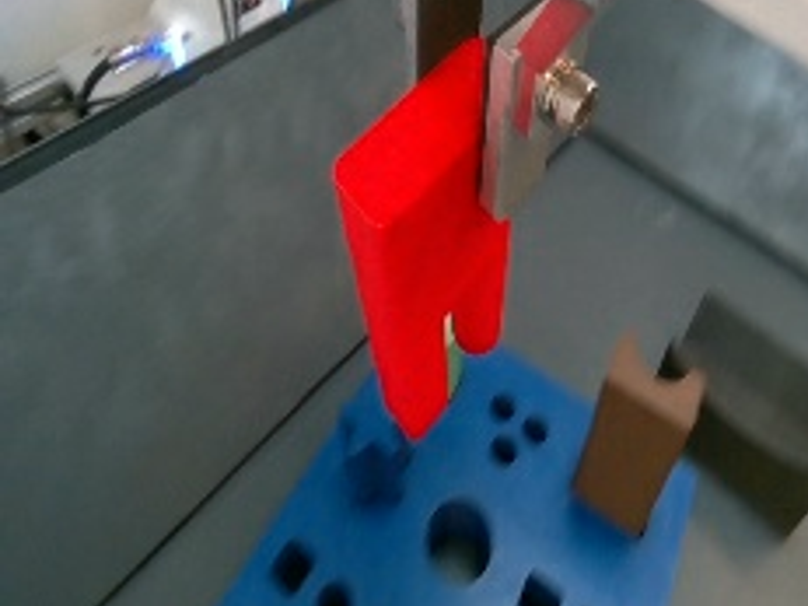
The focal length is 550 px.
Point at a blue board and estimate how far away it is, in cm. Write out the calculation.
Position in the image: (487, 579)
Endpoints: (274, 527), (683, 527)
Size in pixels = 683 - 274 = 409 px
True size ≈ 26.7 cm
Distance = focal length * true size / size in pixels = 550 * 26.7 / 409 = 35.9 cm
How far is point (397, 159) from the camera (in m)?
0.13
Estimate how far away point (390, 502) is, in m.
0.36
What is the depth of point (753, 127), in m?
0.57
